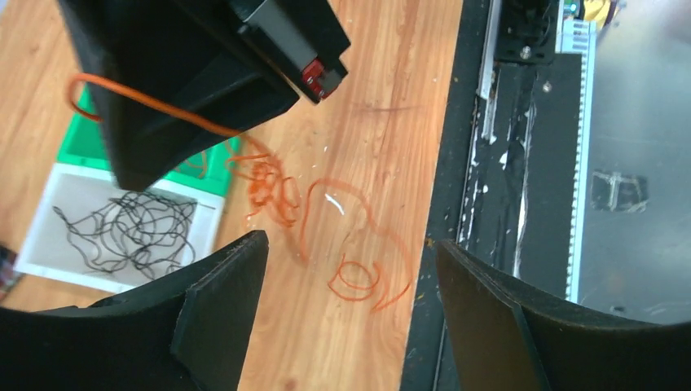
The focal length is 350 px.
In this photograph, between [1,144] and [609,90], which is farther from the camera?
[1,144]

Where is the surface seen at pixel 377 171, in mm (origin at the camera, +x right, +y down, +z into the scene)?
(31, -33, 427)

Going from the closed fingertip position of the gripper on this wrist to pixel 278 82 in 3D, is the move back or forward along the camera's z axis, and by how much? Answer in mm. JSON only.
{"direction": "back", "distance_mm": 30}

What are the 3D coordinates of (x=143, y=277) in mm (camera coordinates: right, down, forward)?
(-242, 91, 405)

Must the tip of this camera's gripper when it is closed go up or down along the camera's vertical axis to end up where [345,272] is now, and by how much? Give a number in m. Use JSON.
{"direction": "down", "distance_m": 0.065}

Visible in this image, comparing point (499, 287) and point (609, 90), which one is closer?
point (499, 287)

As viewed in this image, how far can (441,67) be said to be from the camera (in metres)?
0.451

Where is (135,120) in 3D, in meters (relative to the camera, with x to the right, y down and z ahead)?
(-0.070, -0.025, 0.112)

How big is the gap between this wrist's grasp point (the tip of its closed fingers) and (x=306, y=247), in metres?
0.273

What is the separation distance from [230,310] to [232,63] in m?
0.077

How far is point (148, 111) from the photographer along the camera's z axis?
0.112 meters

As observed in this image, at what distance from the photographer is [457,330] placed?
0.379 feet

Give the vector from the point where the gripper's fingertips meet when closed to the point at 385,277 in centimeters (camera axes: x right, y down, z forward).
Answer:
(3.8, 7.0, 24.8)

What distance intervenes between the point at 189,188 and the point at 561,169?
1.373 feet

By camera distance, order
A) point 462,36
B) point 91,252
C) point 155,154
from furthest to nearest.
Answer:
1. point 462,36
2. point 91,252
3. point 155,154

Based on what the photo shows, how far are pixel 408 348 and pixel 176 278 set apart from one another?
33.8 centimetres

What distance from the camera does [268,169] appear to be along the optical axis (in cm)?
44.2

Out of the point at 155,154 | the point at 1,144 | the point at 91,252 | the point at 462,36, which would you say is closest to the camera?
the point at 155,154

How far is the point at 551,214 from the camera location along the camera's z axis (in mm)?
391

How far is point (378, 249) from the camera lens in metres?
0.405

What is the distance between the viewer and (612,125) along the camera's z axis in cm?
40.8

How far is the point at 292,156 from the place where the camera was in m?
0.443

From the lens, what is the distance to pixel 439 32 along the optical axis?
0.463 m

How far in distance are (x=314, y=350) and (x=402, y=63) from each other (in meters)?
0.368

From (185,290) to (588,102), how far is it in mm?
485

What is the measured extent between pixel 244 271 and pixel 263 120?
57 mm

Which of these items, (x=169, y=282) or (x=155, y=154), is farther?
(x=155, y=154)
